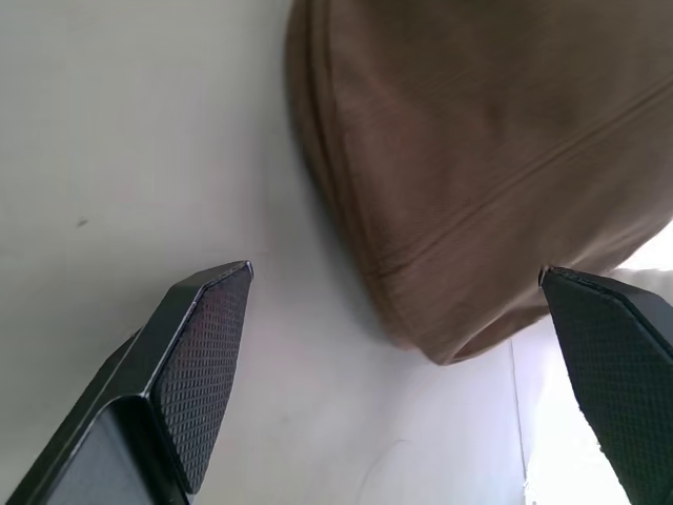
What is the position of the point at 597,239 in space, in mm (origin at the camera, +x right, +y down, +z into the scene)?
(102, -6, 160)

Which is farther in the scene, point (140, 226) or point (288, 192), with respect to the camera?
point (288, 192)

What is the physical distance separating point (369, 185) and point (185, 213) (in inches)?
1.73

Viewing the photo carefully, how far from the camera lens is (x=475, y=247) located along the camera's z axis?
0.125m

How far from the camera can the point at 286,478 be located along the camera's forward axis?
11.5cm

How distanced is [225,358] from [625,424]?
71 millimetres

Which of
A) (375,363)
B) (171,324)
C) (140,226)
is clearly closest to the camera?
(171,324)

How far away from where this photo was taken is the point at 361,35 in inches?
4.19

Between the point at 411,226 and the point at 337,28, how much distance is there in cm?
5.5

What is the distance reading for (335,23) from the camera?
0.109m

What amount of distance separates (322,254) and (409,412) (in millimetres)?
83

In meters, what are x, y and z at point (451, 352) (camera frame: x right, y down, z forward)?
(0.043, 0.036, 0.152)

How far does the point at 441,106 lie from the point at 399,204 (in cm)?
3.0

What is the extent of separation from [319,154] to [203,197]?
0.033 metres

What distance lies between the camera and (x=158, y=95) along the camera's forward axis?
90mm

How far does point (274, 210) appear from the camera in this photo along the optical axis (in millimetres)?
111

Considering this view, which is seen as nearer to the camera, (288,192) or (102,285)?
(102,285)

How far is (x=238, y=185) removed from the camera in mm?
103

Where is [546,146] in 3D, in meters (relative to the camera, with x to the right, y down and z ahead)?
(0.067, -0.034, 0.131)

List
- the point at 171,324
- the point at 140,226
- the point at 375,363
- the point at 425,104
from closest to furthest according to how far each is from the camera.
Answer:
the point at 171,324
the point at 140,226
the point at 425,104
the point at 375,363

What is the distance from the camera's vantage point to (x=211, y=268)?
94mm

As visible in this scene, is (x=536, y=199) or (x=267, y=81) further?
(x=536, y=199)

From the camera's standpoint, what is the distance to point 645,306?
0.069 metres
